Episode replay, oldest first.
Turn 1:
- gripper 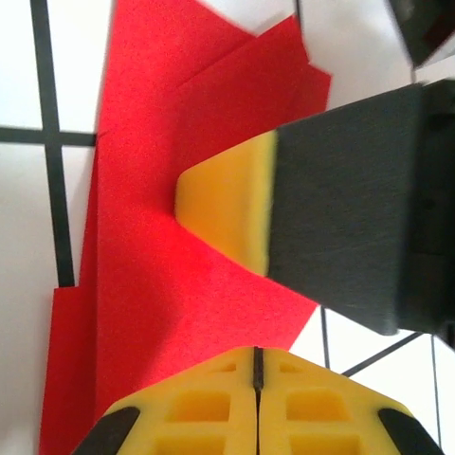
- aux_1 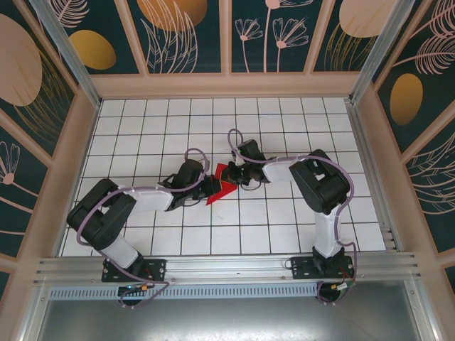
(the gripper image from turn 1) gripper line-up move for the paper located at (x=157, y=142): left: 31 millimetres / up: 45 millimetres
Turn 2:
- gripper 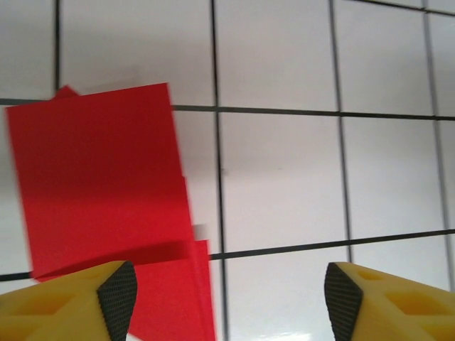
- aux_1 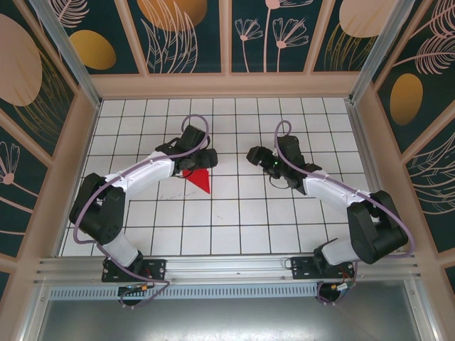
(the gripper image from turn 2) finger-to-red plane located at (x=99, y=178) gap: 113 millimetres
